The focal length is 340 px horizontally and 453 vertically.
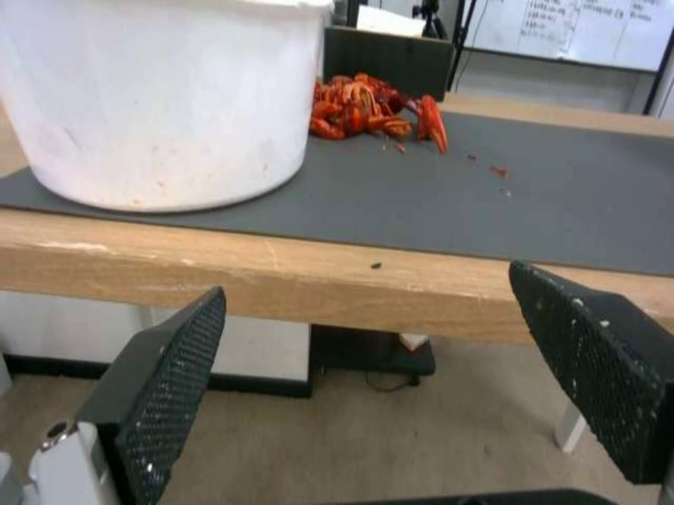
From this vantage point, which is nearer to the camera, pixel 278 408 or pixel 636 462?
pixel 636 462

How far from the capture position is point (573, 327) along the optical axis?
3.36 inches

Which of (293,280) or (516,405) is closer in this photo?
(293,280)

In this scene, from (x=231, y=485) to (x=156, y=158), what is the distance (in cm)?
85.5

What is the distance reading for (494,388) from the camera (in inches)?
47.12

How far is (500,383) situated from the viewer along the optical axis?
121.6cm

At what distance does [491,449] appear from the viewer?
1.020 metres

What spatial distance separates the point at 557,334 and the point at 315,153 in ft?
0.783

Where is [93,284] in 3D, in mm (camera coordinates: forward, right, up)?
(163, -116, -10)

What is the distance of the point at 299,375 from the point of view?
105.4cm

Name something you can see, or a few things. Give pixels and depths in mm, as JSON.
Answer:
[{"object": "dark mat", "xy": [456, 203], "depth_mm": 247}, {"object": "white bowl", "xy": [162, 99], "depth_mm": 158}]

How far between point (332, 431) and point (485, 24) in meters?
2.266

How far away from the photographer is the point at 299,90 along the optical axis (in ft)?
0.696

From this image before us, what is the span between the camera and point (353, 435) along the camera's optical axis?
39.47 inches

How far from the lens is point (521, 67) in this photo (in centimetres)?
254.0

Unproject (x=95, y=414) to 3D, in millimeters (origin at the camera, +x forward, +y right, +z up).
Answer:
(66, -47, -23)

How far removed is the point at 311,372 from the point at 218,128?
0.979m

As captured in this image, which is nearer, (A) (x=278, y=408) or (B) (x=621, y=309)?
(B) (x=621, y=309)
